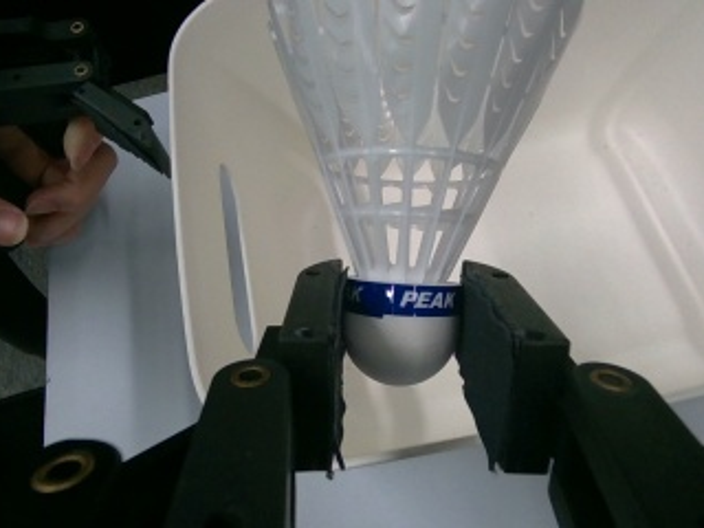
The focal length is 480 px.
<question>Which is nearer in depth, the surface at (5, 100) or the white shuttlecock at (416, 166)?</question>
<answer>the white shuttlecock at (416, 166)</answer>
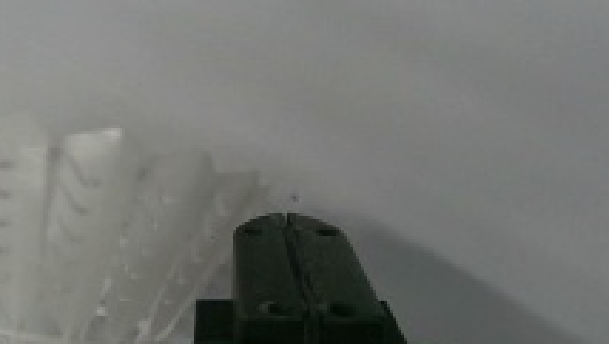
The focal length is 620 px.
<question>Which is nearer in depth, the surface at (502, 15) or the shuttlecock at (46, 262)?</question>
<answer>the shuttlecock at (46, 262)</answer>
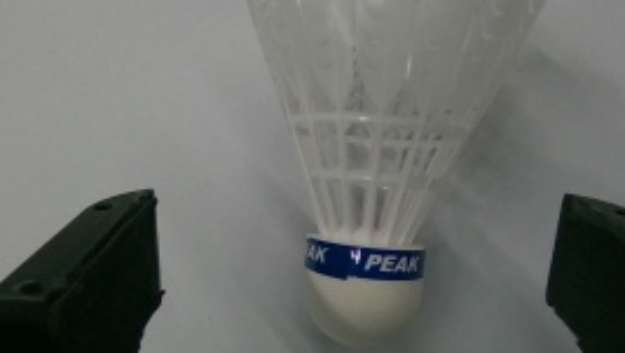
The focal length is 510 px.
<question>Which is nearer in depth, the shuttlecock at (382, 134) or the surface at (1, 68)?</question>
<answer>the shuttlecock at (382, 134)</answer>
